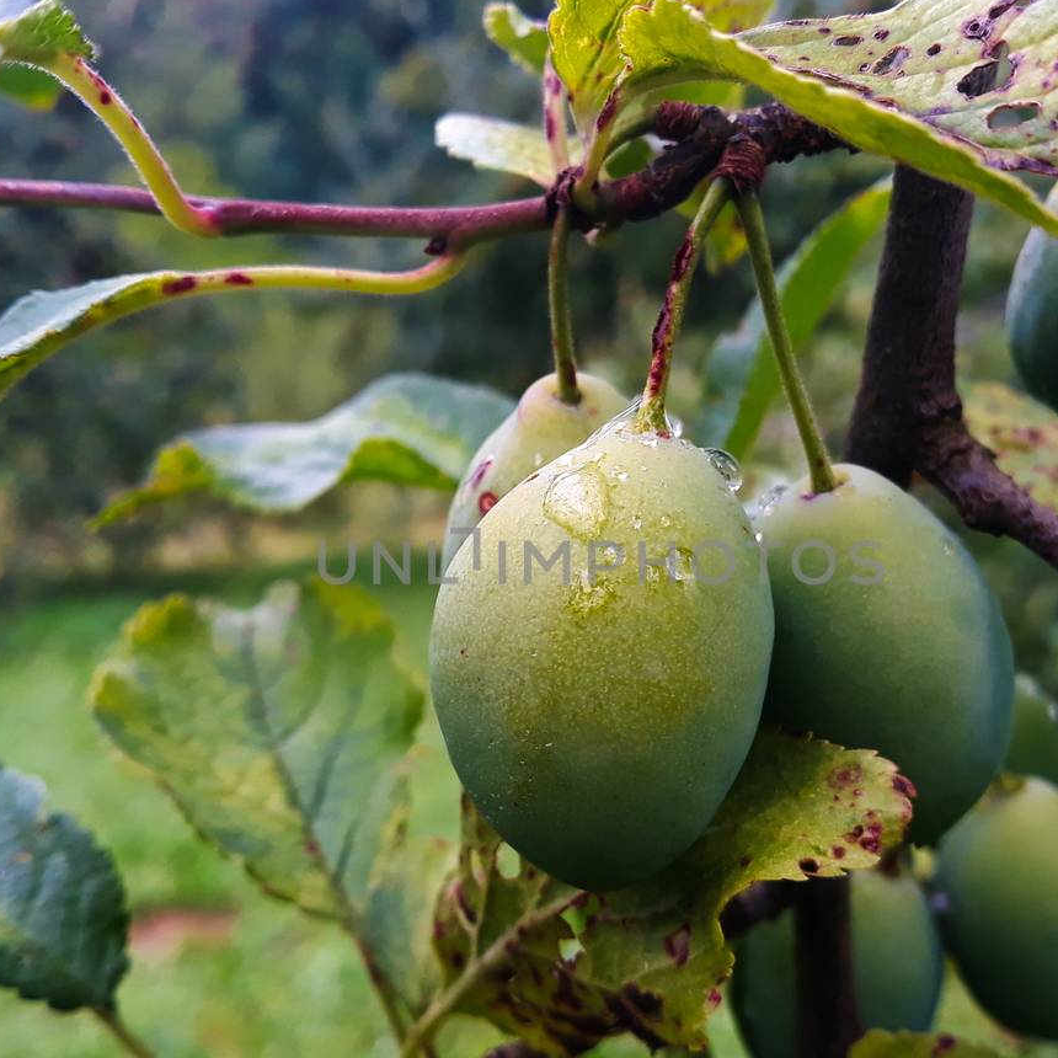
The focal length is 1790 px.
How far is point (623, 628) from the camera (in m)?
0.159
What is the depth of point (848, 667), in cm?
18.4
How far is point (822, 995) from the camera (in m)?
0.231
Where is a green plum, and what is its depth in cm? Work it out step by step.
Location: (605, 655)
Opposite edges: (566, 880), (641, 434)
Size in pixels = √((641 − 566)² + (880 − 434)²) = 452 px
Actual size ≈ 4.1 cm
Depth = focal length × actual size / size in pixels = 1790 × 4.1 / 452 = 16.2 cm
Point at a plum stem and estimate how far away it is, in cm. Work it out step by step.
Location: (783, 345)
Opposite edges: (743, 191), (826, 490)
Size in pixels = √((826 − 743)² + (490 − 191)²) = 310 px
Actual size ≈ 3.1 cm
Depth = focal length × actual size / size in pixels = 1790 × 3.1 / 310 = 17.9 cm
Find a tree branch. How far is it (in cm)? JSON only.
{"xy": [449, 224], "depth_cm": 19.2}
